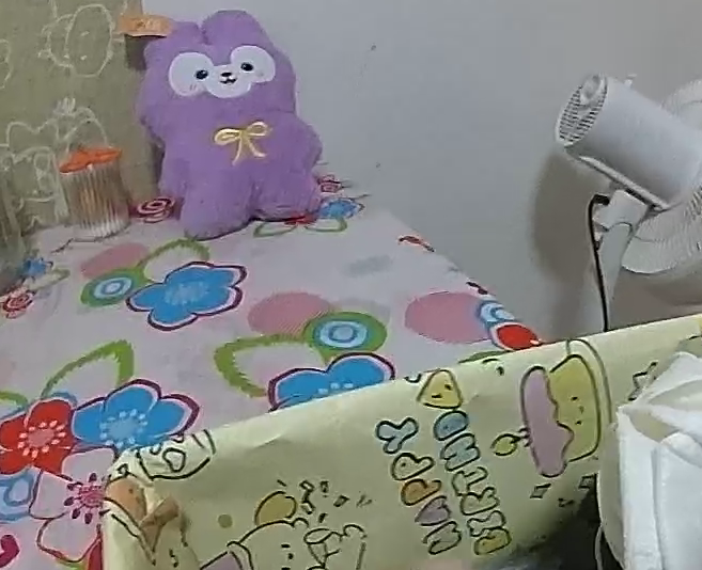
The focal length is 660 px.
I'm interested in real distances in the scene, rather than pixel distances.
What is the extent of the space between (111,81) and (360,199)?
0.27 metres

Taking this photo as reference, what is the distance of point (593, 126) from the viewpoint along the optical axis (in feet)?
2.04

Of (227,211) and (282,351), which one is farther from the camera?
(227,211)

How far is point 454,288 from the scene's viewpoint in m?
0.43

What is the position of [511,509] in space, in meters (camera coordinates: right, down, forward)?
(0.051, 0.070, 0.195)

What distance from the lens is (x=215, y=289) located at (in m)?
0.45

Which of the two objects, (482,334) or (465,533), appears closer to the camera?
(465,533)

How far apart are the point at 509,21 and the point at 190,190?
1.397 ft

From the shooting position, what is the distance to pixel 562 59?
754mm

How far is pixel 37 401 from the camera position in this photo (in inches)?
13.79

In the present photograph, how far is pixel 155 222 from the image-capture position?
581mm

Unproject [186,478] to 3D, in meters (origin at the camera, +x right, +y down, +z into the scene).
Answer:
(-0.042, 0.047, 0.155)

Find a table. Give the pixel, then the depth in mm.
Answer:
(200, 320), 411 mm

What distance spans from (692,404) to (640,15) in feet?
2.65

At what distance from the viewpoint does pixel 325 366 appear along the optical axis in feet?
1.17

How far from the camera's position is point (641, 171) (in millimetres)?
645

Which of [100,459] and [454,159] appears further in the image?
[454,159]

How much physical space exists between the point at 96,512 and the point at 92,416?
7.6 cm
